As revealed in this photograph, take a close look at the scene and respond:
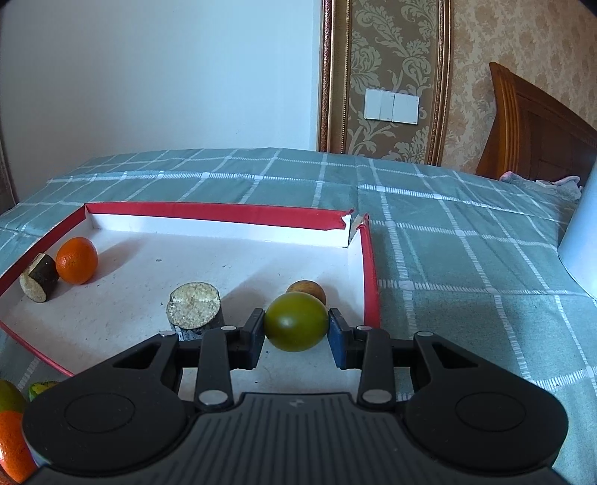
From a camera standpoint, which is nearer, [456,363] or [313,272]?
[456,363]

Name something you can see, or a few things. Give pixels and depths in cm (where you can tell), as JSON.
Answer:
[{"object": "shallow red cardboard box", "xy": [224, 212], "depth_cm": 25.4}, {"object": "round olive-green fruit", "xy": [296, 321], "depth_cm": 12.2}, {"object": "bright orange mandarin", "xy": [76, 260], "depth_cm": 18.4}, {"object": "small brown round fruit", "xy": [306, 289]}, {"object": "dark-skinned cut cylinder chunk", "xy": [194, 309], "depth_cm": 15.0}]

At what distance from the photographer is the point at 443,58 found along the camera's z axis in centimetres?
60.9

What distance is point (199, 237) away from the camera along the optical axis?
0.262 meters

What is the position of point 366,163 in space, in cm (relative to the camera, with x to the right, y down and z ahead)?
(13.2, -15.8, 48.9)

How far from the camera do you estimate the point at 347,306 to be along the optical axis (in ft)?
0.634

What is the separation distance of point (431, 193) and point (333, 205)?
0.170 m

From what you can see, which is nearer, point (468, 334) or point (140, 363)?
point (140, 363)

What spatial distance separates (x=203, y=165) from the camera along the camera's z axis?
1.533 ft

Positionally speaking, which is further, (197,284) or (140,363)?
(197,284)

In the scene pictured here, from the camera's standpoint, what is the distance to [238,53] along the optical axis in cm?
63.8

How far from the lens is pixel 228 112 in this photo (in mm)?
733

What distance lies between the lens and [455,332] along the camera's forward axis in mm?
173

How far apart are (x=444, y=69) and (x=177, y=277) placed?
2.929 feet

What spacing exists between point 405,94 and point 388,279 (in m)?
0.693

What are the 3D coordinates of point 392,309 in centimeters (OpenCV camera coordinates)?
(7.2, 4.5, 19.4)

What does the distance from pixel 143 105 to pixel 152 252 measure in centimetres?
69.8

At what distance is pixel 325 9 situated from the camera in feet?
1.690
